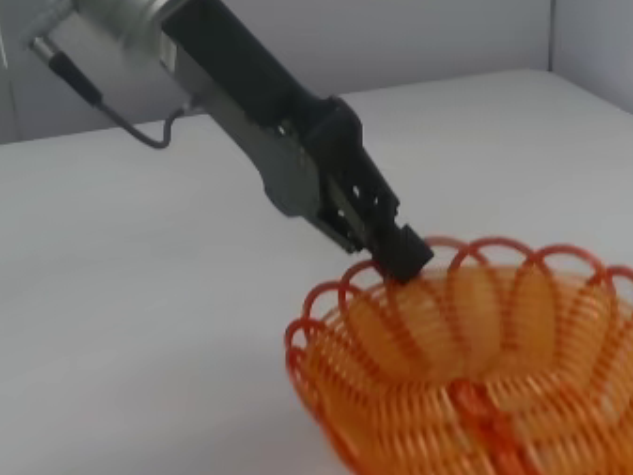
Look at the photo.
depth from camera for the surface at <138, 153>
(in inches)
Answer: Approximately 31.5 in
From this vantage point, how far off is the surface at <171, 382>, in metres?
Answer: Approximately 0.507 m
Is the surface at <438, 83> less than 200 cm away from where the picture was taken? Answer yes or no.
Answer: Yes
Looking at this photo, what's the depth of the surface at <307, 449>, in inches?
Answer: Approximately 17.9 in
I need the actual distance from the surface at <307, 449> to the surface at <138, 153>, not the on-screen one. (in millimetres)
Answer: Approximately 394 mm
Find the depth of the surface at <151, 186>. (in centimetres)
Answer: Approximately 73.1 cm
